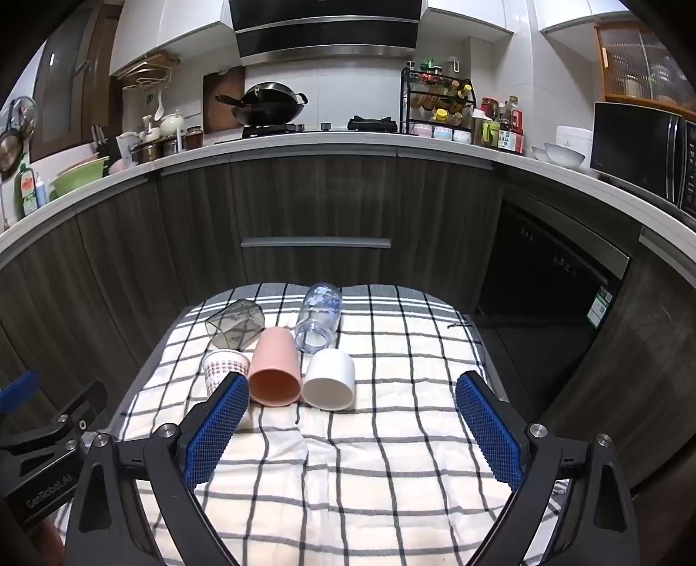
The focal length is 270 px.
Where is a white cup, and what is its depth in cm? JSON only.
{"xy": [329, 378], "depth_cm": 31.4}
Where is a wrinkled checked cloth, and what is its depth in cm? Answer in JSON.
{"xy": [387, 480], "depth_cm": 26.1}
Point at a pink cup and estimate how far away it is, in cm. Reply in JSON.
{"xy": [276, 346], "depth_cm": 35.8}
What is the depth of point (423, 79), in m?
0.869
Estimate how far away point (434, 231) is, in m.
0.960
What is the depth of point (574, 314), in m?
0.484
